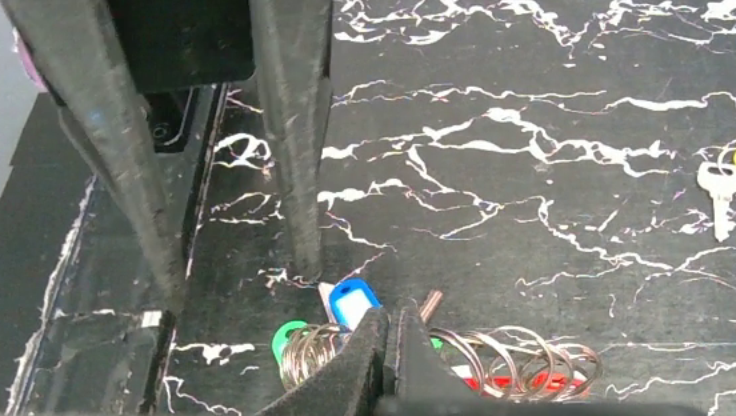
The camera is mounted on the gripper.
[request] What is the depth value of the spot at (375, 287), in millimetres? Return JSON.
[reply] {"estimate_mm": 313}
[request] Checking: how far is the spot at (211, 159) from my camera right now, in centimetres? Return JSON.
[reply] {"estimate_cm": 37.9}
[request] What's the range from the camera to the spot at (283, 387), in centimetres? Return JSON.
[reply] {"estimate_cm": 28.9}
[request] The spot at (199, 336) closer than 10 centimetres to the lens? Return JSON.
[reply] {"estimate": false}
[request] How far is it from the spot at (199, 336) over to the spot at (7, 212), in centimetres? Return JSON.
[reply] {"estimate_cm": 15.9}
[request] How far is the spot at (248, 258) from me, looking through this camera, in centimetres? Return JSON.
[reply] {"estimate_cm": 33.4}
